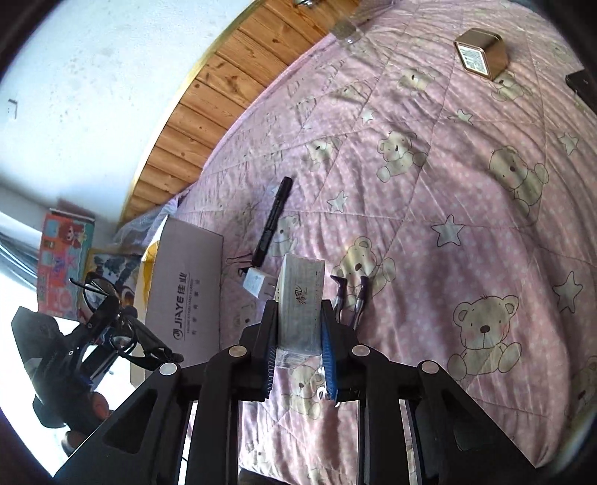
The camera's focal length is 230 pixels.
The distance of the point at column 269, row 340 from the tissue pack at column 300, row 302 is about 3.1 cm.
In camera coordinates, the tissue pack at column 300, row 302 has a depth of 11.1 cm.
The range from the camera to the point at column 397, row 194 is 19.9 cm.
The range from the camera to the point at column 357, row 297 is 19.9 cm.
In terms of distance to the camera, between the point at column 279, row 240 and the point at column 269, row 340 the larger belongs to the point at column 279, row 240.
